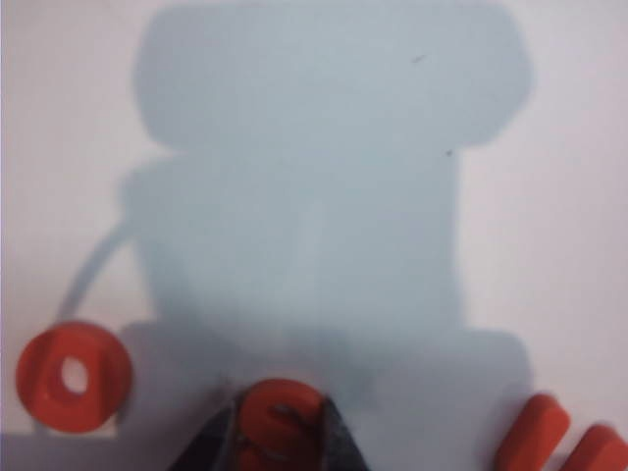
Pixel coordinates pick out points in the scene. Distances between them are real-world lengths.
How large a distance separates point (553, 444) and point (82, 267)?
0.354ft

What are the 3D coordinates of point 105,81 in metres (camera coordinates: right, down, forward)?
(-0.044, -0.031, 0.093)

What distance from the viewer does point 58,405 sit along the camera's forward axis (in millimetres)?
96

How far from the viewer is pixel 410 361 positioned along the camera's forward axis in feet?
0.32

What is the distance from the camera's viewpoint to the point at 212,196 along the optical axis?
0.10 meters

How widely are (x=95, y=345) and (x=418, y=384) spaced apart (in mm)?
70

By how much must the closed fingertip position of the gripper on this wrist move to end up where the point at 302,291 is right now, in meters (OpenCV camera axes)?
(0.005, -0.025, 0.001)

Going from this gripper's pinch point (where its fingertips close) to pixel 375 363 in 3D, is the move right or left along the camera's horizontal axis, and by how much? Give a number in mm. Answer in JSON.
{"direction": "right", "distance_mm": 21}

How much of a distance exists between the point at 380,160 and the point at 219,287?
0.144 ft

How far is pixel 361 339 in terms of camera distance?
98 millimetres

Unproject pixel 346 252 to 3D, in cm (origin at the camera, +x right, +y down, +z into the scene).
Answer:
(0.6, 0.4, 9.5)

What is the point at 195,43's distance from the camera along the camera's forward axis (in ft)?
0.30

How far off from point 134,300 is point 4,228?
3.2 cm

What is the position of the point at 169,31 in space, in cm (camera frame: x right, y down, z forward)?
(-3.0, -4.1, 9.1)

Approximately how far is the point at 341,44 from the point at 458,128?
29 mm

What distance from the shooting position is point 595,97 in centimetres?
8.9

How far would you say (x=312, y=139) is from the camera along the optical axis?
92 millimetres

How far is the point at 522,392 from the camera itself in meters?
0.10

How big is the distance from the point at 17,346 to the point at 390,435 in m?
0.09

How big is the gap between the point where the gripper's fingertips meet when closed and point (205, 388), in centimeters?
1.8

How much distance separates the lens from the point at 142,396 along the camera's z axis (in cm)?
10.1
